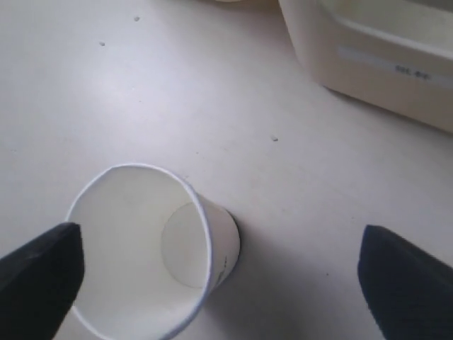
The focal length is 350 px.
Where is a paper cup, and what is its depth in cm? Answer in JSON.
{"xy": [161, 246], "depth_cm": 23.5}
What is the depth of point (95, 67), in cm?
29.0
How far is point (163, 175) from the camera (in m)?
0.162
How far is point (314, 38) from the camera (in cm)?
16.1
